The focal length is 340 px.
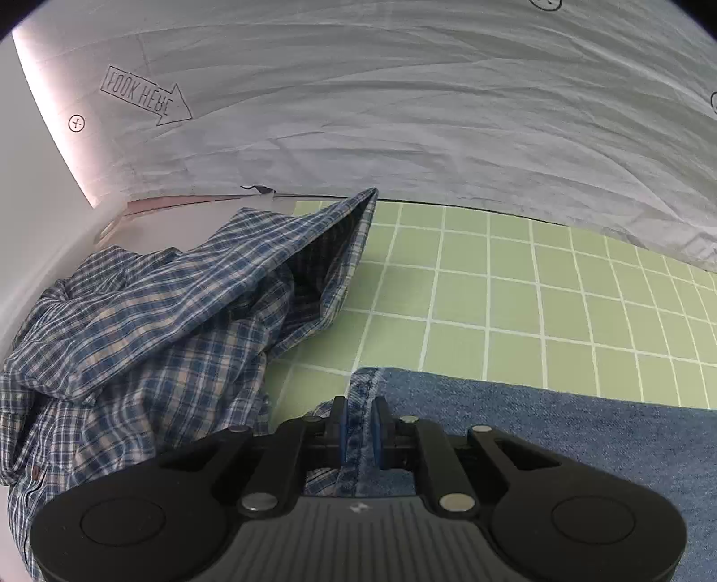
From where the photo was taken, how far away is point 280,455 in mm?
79

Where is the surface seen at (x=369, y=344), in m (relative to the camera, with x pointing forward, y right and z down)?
(0.215, 0.007, 0.010)

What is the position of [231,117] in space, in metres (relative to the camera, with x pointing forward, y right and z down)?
(0.289, -0.135, -0.226)

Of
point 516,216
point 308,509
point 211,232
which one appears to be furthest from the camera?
point 211,232

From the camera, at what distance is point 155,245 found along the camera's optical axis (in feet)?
1.066

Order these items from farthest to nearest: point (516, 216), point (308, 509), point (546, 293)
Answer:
point (516, 216), point (546, 293), point (308, 509)

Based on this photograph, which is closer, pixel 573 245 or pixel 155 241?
pixel 573 245

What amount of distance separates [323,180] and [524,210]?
198mm

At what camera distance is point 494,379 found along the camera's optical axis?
0.188 m

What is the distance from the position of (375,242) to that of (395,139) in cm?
10.6

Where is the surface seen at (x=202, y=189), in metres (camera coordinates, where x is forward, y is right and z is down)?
(0.355, -0.191, -0.171)

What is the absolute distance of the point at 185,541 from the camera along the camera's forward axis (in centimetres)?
4.5

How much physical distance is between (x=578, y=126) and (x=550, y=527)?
0.309 m

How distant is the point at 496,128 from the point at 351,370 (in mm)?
239

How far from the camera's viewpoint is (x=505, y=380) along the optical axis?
18.7 cm

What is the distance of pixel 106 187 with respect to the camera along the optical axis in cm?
36.4

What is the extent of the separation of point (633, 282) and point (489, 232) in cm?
14.1

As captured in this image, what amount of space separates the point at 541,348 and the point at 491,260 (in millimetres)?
84

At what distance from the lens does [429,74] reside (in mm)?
222

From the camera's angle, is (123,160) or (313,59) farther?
(123,160)

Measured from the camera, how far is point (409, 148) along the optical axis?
0.274 metres

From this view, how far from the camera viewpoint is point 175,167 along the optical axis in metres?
0.343

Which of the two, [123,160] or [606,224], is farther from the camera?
[123,160]
